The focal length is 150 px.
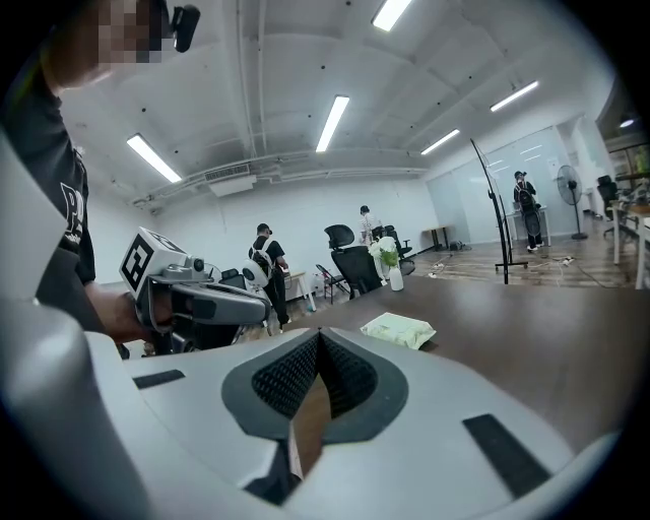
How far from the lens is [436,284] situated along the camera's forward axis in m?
0.631

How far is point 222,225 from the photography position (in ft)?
10.299

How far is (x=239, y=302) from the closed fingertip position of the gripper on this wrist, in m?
0.083

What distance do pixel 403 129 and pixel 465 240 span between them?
373.1cm

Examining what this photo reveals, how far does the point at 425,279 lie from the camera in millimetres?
737

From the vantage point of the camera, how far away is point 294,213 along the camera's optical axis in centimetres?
353.1

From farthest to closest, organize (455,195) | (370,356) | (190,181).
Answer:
(455,195), (190,181), (370,356)

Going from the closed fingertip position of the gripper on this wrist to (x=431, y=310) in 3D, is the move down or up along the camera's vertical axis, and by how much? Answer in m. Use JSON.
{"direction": "down", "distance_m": 0.144}

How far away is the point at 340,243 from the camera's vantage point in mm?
1208

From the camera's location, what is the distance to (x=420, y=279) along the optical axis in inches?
29.95

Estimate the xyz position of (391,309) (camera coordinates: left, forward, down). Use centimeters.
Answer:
(-28.1, 57.7, 22.3)

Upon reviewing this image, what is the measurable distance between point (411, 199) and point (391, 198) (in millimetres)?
854

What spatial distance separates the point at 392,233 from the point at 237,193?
4.035m

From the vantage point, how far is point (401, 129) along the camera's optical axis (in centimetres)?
323.2

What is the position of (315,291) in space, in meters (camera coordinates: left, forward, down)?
(0.181, 3.584, 0.884)

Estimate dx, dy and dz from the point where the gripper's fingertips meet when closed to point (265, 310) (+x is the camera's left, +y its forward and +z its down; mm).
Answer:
(53, 43, 5)

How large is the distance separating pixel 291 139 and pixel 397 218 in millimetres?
3533

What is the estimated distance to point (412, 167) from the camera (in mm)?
4286

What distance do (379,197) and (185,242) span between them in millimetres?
5194

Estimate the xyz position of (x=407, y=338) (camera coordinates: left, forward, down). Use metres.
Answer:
(-0.201, 0.310, 0.199)

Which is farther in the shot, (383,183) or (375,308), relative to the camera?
(383,183)

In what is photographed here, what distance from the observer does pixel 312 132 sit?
9.520 feet

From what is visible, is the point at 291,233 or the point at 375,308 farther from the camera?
the point at 291,233

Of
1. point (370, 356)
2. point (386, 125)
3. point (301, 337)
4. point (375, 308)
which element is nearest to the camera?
point (370, 356)

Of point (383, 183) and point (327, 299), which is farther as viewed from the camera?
point (383, 183)

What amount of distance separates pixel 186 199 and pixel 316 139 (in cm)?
349.0

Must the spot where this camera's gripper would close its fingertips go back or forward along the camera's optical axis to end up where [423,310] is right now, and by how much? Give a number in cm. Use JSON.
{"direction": "forward", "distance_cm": 37.6}
